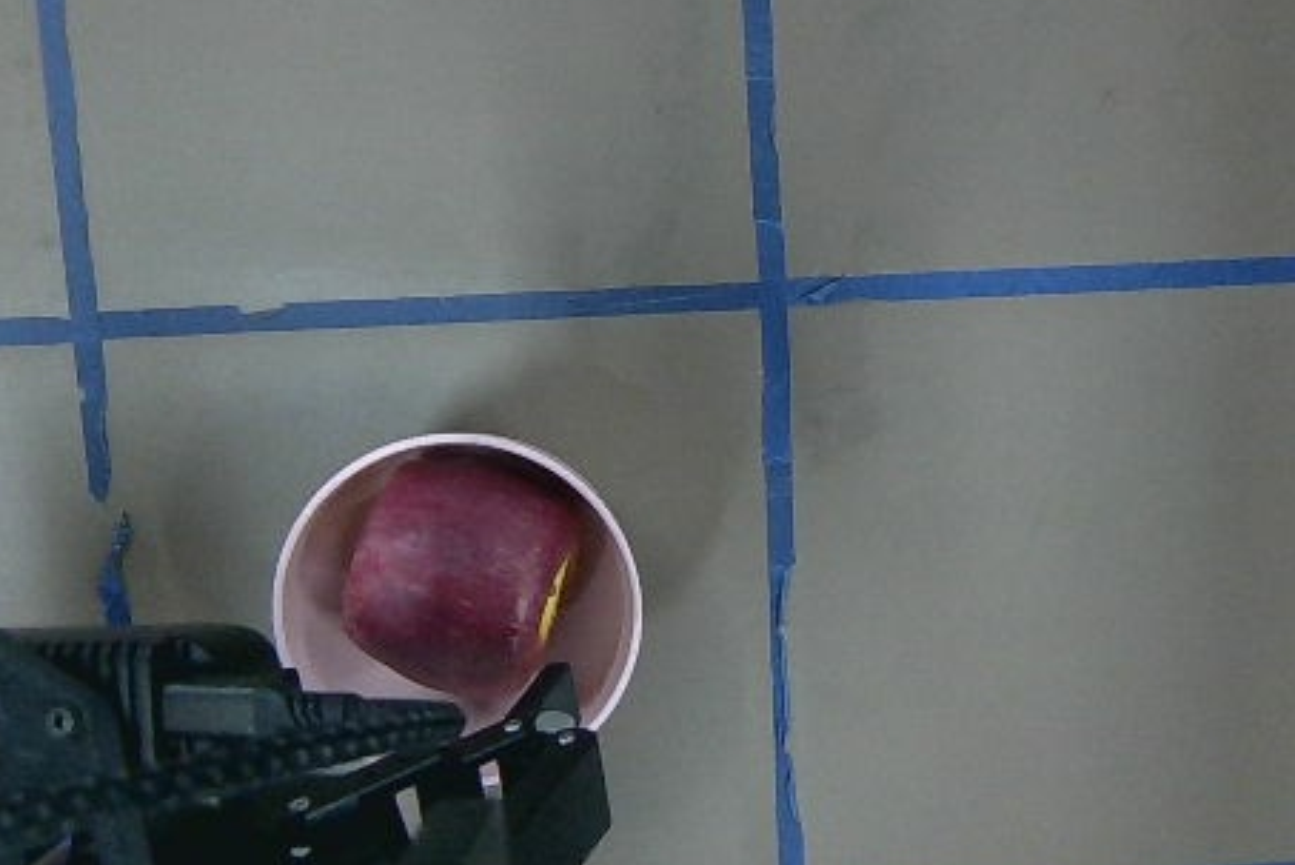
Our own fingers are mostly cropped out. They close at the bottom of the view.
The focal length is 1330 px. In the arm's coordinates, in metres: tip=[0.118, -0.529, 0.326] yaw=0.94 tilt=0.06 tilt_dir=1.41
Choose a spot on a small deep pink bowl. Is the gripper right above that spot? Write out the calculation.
Small deep pink bowl: pixel (597, 635)
Going straight down, the gripper lands at: (798, 437)
Error right in the image ≈ -0.070 m
Error up in the image ≈ -0.060 m
Image right, in the arm's axes = (cos(yaw), sin(yaw)) = (cos(0.94), sin(0.94)) = (0.590, 0.808)
Image up, in the arm's axes = (-sin(yaw), cos(yaw)) = (-0.808, 0.590)
Move = error right * image right + error up * image up = -0.070 * (0.590, 0.808) + (-0.060) * (-0.808, 0.590) = (0.007, -0.092) m
New position = tip + move = (0.118, -0.529) + (0.007, -0.092) = (0.125, -0.621) m
Distance to move = sqrt(0.007^2 + (-0.092)^2) = 0.092 m
Lined up (within 0.02 m)? 0.092 >= 0.02, so no
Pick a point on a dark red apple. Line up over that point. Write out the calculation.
Dark red apple: pixel (469, 543)
Going straight down, the gripper lands at: (798, 437)
Error right in the image ≈ -0.106 m
Error up in the image ≈ -0.022 m
Image right, in the arm's axes = (cos(yaw), sin(yaw)) = (cos(0.94), sin(0.94)) = (0.590, 0.808)
Image up, in the arm's axes = (-sin(yaw), cos(yaw)) = (-0.808, 0.590)
Move = error right * image right + error up * image up = -0.106 * (0.590, 0.808) + (-0.022) * (-0.808, 0.590) = (-0.045, -0.099) m
New position = tip + move = (0.118, -0.529) + (-0.045, -0.099) = (0.073, -0.628) m
Distance to move = sqrt((-0.045)^2 + (-0.099)^2) = 0.109 m
Lined up before moving (within 0.02 m)? 0.109 >= 0.02, so no
